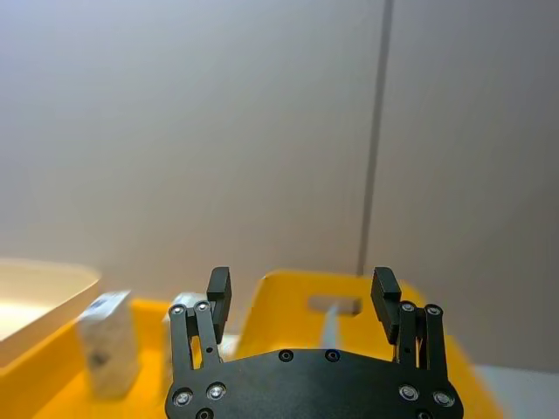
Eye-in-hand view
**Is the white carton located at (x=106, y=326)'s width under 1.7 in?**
No

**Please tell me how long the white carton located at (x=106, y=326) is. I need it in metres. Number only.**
0.111

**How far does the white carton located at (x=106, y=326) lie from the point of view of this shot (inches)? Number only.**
14.1

